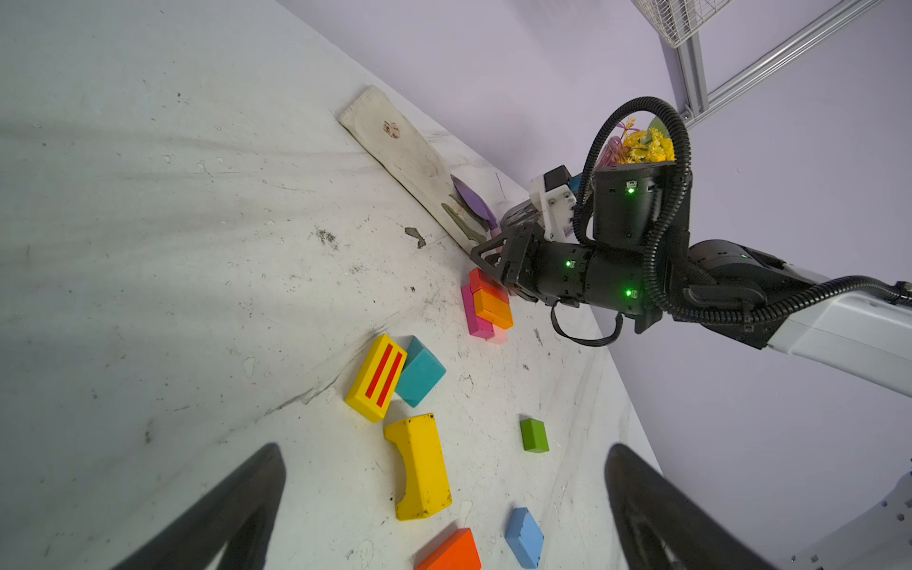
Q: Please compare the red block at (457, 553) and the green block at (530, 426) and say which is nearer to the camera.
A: red block
